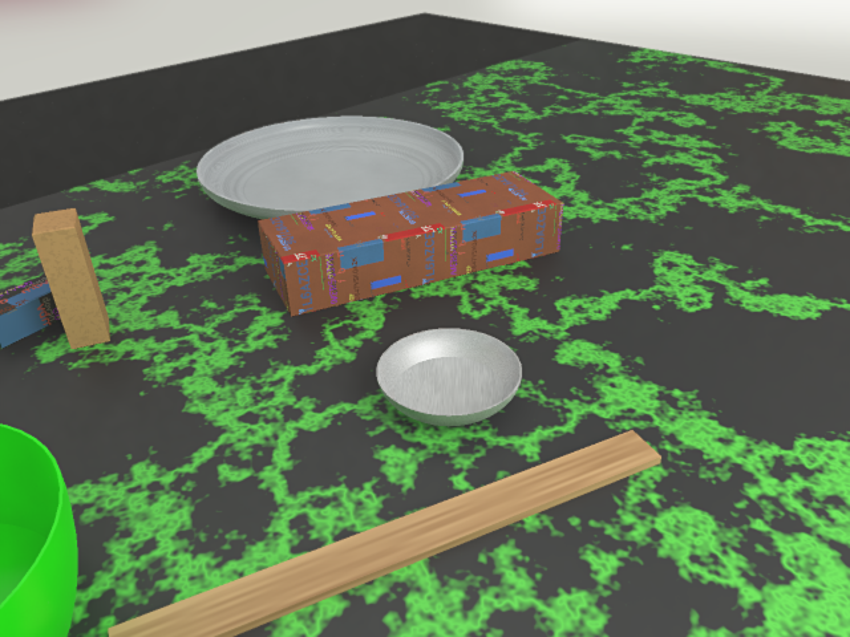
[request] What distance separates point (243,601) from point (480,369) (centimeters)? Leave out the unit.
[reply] 19
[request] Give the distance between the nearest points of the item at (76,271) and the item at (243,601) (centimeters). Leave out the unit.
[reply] 22
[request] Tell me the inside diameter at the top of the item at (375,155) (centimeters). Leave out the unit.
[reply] 24
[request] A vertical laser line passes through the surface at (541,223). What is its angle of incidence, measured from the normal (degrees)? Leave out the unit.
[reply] 90
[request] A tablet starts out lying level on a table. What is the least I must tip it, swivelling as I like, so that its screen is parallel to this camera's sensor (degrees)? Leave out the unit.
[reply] 57
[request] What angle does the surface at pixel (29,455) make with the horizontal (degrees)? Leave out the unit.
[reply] 86
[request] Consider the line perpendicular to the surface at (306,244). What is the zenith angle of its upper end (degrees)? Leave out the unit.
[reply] 0
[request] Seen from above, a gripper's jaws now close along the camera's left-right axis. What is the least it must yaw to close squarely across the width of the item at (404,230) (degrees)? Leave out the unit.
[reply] 66
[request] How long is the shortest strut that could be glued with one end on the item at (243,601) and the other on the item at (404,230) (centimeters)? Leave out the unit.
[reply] 19
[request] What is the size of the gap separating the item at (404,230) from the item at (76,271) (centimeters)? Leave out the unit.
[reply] 11
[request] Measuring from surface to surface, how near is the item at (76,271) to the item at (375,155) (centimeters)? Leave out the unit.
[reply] 14
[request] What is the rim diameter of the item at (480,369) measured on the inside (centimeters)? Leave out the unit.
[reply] 8
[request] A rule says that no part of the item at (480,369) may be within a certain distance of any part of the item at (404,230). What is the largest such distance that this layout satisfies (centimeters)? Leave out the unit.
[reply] 8
